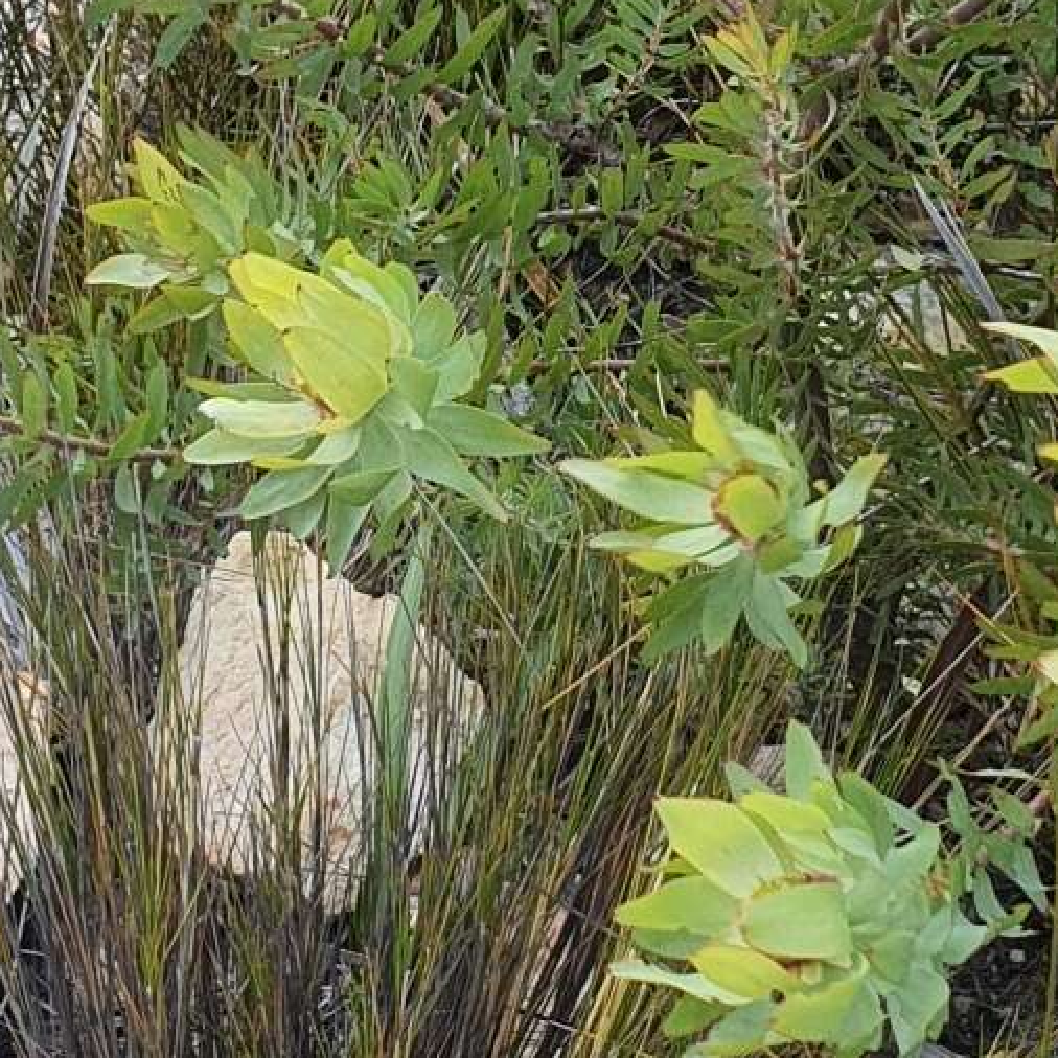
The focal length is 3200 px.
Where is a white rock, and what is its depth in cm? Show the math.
Pixel: (300, 716)
Edge pixels: (272, 536), (337, 895)
Size in pixels = √((337 - 272)² + (895 - 536)²) = 365 px
Real size ≈ 10.3 cm
Depth = focal length · real size / size in pixels = 3200 · 10.3 / 365 = 90.3 cm
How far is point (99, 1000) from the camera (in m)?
0.820
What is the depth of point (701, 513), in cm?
65.2
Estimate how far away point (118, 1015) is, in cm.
82.8
